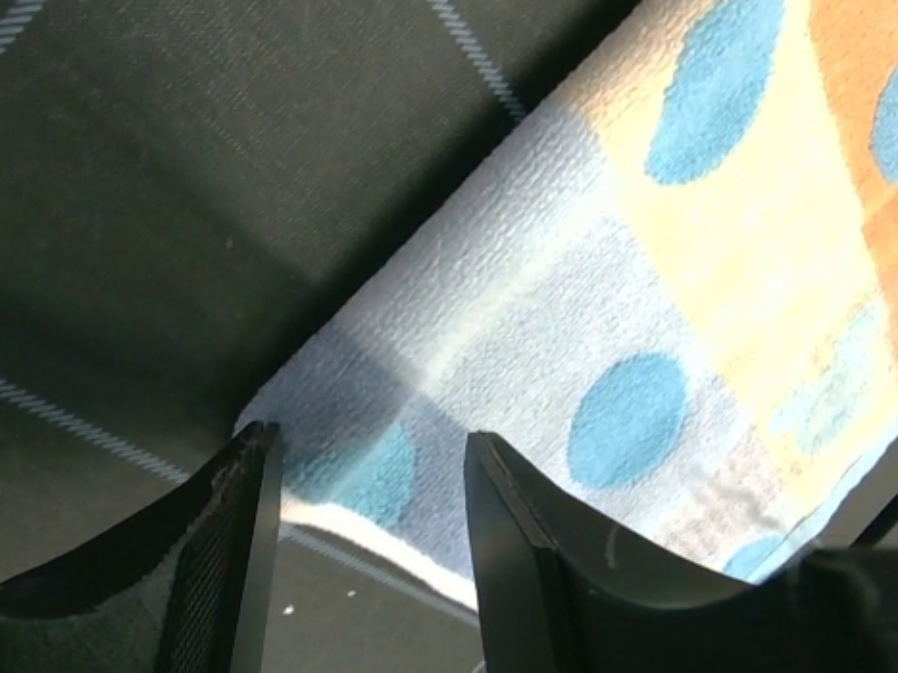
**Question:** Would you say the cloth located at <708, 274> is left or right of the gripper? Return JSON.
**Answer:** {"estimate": "right"}

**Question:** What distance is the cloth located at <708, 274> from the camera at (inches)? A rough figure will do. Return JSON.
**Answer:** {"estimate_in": 8}

